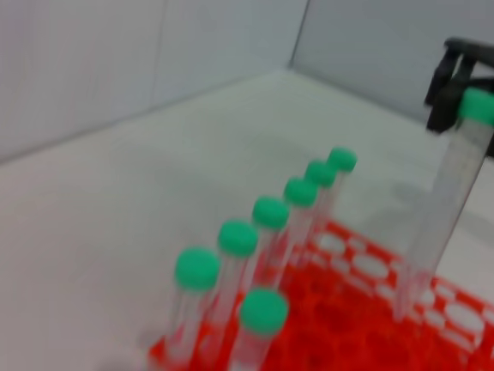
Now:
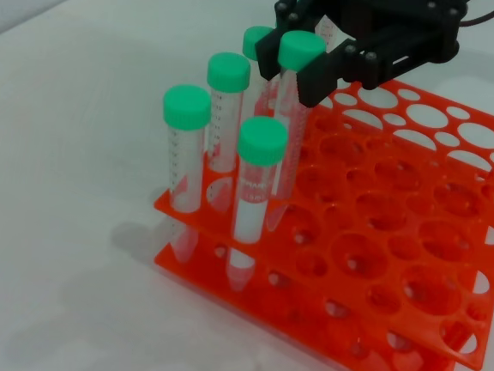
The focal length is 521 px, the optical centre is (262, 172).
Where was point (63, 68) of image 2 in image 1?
[79, 197]
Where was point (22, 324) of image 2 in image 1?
out of view
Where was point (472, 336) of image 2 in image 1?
out of view
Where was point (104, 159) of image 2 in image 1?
[102, 294]
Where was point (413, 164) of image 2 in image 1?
[400, 339]
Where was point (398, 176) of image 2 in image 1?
[385, 349]
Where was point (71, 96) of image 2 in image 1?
[81, 226]
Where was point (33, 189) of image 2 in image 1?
[29, 318]
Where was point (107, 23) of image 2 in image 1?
[126, 159]
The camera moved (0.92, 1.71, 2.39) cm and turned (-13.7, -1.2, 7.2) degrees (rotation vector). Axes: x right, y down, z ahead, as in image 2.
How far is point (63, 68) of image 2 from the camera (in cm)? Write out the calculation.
Same point in image 1: (79, 197)
Lens distortion: small
Without the rotation = (79, 197) rotated by (13.7, 1.2, -7.2) degrees = (86, 94)
Shift in y = 94 - 68 = 26 px
Pixels from centre = 94 - 172 = -78 px
Depth = (focal length × move down - pixels from centre × move ahead) / shift = (521 × 1.71 - (-78) × 2.39) / 26 = (890.91 - (-186.42)) / 26 = 1077.33 / 26 = 41.4 cm
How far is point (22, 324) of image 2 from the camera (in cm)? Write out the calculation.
Same point in image 1: out of view, so can't triangulate
Depth by eye ≈ 25.7 cm
